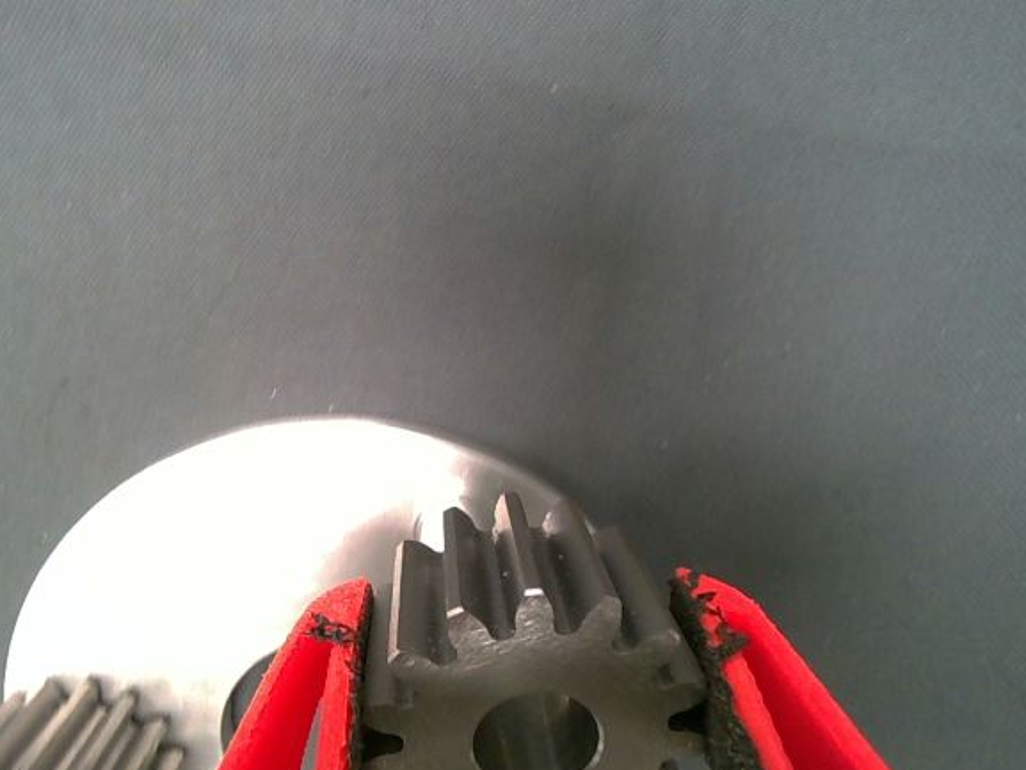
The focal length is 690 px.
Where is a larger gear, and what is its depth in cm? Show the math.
Position in the image: (534, 671)
Edges: (369, 671), (701, 678)
Size in pixels = √((701 − 369)² + (678 − 671)²) = 332 px
Physical size ≈ 3.9 cm
Depth = focal length × physical size ÷ size in pixels = 690 × 3.9 ÷ 332 = 8.1 cm
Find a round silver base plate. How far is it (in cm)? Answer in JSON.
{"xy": [185, 577], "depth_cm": 13.5}
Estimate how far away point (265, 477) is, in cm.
13.2
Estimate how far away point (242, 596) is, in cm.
13.7
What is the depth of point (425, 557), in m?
0.094
